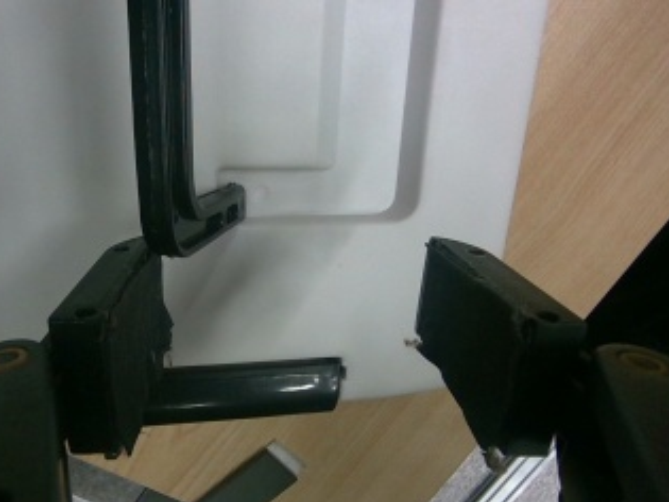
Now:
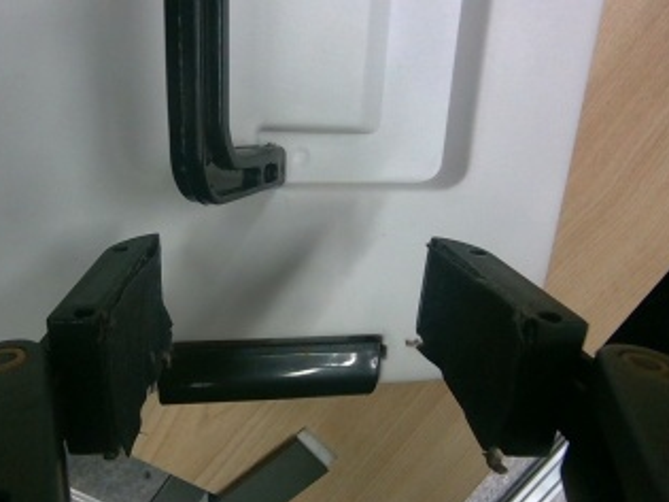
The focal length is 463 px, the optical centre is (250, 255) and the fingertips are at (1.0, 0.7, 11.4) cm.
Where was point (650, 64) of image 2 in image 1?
[592, 96]
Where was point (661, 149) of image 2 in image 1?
[604, 174]
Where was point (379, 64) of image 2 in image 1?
[333, 103]
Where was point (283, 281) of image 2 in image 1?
[249, 309]
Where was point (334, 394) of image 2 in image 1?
[299, 411]
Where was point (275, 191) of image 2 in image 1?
[238, 228]
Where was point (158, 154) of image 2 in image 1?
[127, 199]
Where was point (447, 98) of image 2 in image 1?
[398, 135]
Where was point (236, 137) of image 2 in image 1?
[199, 187]
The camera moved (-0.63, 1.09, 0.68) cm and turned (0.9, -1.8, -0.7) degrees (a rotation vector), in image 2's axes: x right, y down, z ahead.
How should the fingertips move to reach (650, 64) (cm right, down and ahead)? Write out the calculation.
Same point in image 1: (592, 96)
Lens distortion: small
With the camera's turn undone = (592, 96) rotated by (-0.9, 1.8, 0.7) degrees = (615, 105)
Parallax in y = 105 - 64 = 41 px
Pixels from centre = 105 - 255 = -150 px
Depth = (focal length * move down - pixels from centre * move ahead) / parallax = (463 * 1.09 - (-150) * 0.68) / 41 = (504.67 - (-102)) / 41 = 606.67 / 41 = 14.8 cm
Right of the camera = (x - centre x) * depth / focal length = (650 - 250) * 14.8 / 463 = 12.8 cm
Down from the camera = (y - centre y) * depth / focal length = (64 - 255) * 14.8 / 463 = -6.1 cm
Offset = (right, down, depth) - fingertips = (12.8, -6.1, 14.8) - (1.0, 0.7, 11.4) = (11.8, -6.8, 3.4) cm
Is that point where the fingertips would close? no
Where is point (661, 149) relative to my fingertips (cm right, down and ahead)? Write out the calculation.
Same point in image 1: (604, 174)
Lens distortion: small
With the camera's turn undone = (604, 174) rotated by (-0.9, 1.8, 0.7) degrees = (628, 184)
Parallax in y = 184 - 149 = 35 px
Pixels from centre = 184 - 255 = -71 px
Depth = (focal length * move down - pixels from centre * move ahead) / parallax = (463 * 1.09 - (-71) * 0.68) / 35 = (504.67 - (-48.28)) / 35 = 552.95 / 35 = 15.8 cm
Right of the camera: about 14.2 cm
Down from the camera: about -3.7 cm
Offset = (right, down, depth) - fingertips = (14.2, -3.7, 15.8) - (1.0, 0.7, 11.4) = (13.2, -4.4, 4.4) cm
Is that point where the fingertips would close? no
